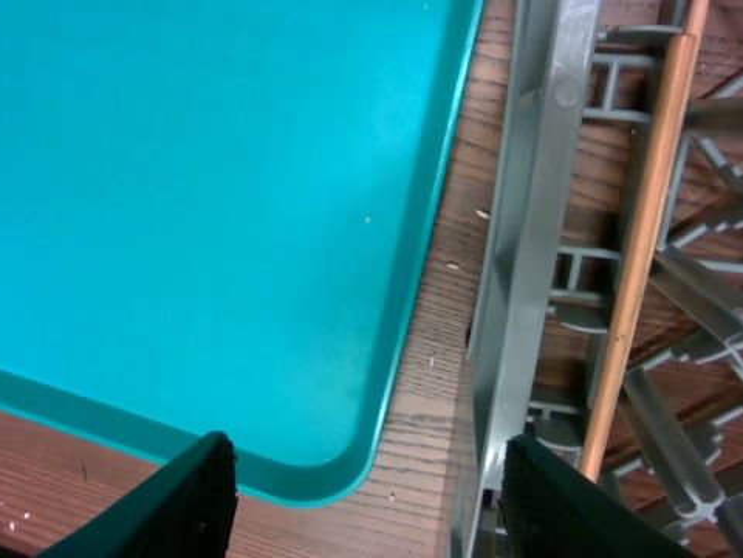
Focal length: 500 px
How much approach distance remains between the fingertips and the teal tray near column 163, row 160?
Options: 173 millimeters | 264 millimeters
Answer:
173 millimeters
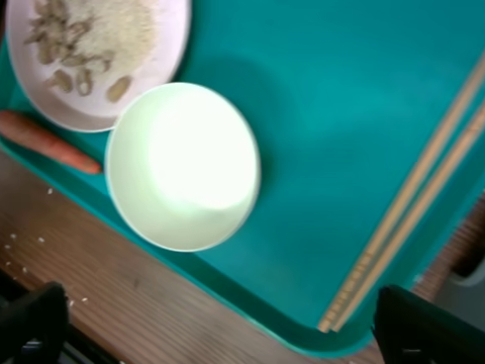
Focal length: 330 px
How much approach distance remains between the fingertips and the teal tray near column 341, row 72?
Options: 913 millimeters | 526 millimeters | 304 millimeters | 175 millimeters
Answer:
175 millimeters
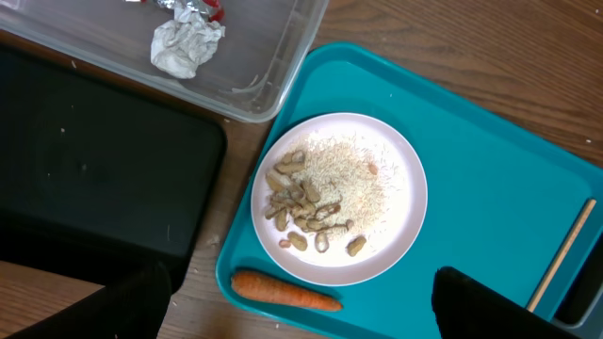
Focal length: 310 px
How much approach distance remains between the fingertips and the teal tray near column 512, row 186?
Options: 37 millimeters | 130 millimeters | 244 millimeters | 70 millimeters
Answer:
244 millimeters
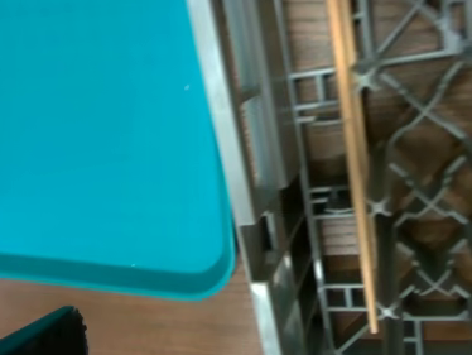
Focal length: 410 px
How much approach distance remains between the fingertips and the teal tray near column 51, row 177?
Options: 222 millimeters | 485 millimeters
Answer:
222 millimeters
